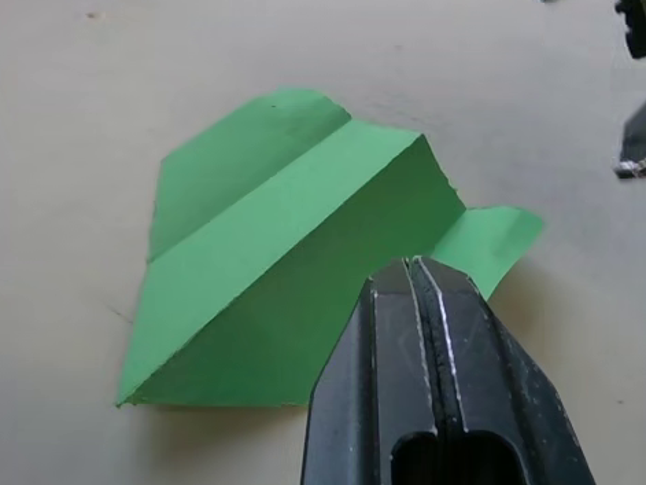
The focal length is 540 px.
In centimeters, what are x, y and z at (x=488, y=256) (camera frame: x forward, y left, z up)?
(18.3, -5.8, -0.5)

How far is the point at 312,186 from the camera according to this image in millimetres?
184

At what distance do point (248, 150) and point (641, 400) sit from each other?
6.51 inches

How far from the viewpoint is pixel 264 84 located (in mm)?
243

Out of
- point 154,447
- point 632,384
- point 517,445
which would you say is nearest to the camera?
point 517,445

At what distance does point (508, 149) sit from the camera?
0.246 m

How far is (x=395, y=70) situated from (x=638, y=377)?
0.176 meters

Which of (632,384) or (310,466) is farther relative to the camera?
(632,384)

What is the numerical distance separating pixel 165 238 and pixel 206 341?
4.9 centimetres

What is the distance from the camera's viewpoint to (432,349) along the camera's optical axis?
2.65 inches

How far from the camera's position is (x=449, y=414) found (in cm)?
6.1

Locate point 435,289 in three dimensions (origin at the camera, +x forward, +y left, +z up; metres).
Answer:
(0.075, -0.016, -0.007)

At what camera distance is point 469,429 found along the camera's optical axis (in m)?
0.059

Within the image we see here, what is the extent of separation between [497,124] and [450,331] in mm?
211

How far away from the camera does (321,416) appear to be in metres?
0.064

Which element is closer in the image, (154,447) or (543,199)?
(154,447)

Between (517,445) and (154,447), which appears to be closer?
(517,445)

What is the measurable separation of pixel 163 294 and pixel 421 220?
0.282 feet

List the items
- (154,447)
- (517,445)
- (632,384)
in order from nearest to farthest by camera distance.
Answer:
1. (517,445)
2. (154,447)
3. (632,384)

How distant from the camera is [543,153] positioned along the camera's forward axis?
24.9 centimetres

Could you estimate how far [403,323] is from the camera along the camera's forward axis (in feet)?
0.228

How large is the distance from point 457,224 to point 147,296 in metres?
0.105

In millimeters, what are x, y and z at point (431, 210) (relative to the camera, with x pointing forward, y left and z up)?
(185, -38, 11)
